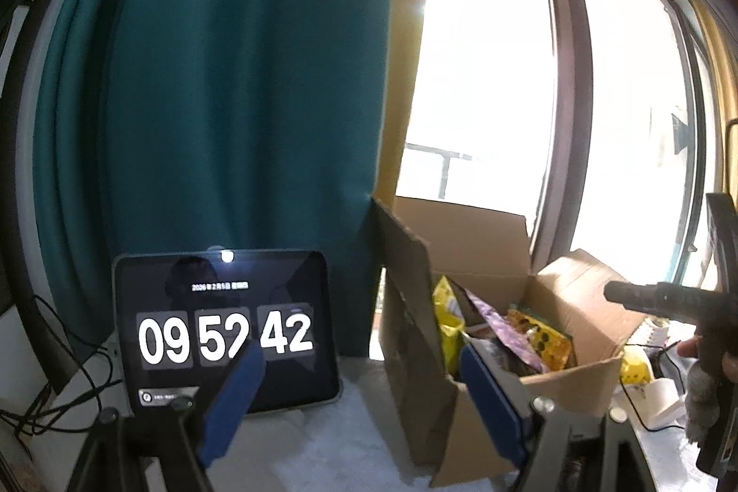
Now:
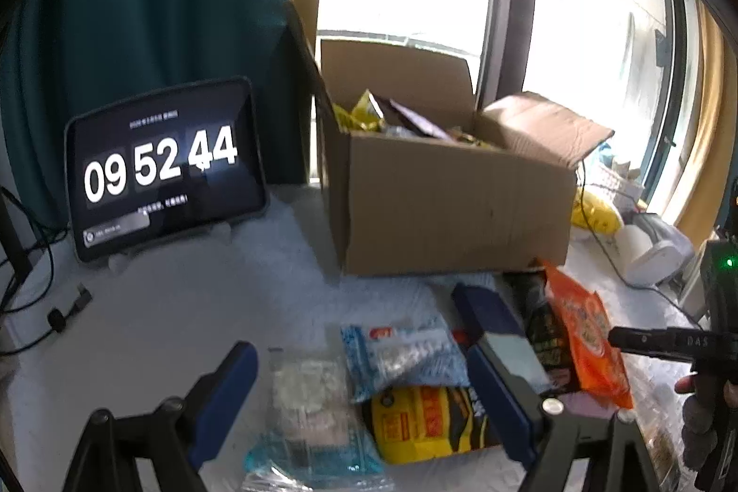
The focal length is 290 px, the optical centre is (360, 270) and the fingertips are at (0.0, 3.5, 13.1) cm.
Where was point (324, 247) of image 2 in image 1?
[397, 442]
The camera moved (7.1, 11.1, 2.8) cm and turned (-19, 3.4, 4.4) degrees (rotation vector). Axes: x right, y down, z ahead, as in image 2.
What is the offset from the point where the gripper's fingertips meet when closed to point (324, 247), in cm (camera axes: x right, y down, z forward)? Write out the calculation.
Same point in image 1: (397, 442)
Lens distortion: too large to triangulate
Depth by eye ~ 30.5 cm
Right of the camera = (x - centre x) * depth / focal length = (324 - 360) * 30.5 / 290 = -3.8 cm
Down from the camera = (y - centre y) * depth / focal length = (247 - 270) * 30.5 / 290 = -2.4 cm
From the fingertips = (right, down, depth) - fingertips = (-3.8, -2.4, 30.5) - (0.0, 3.5, 13.1) = (-3.8, -5.9, 17.4) cm
Between the fingers? no
